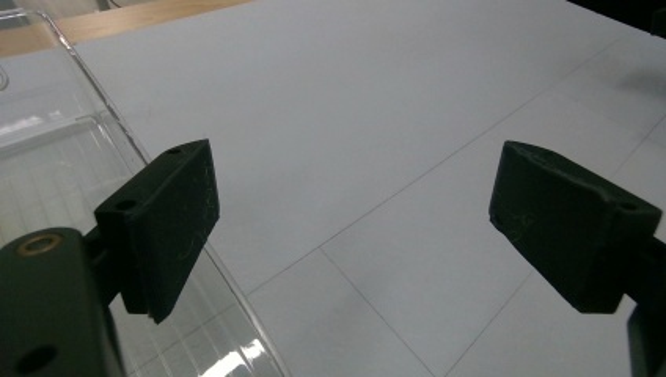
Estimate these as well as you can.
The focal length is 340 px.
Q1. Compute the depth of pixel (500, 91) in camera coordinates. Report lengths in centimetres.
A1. 32.9 centimeters

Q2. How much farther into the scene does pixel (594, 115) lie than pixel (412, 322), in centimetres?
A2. 14.4 centimeters

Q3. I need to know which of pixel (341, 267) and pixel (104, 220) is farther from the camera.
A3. Pixel (341, 267)

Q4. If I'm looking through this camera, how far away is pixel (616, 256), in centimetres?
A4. 6.6 centimeters

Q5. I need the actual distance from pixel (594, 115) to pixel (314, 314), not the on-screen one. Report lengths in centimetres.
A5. 32.6 centimeters

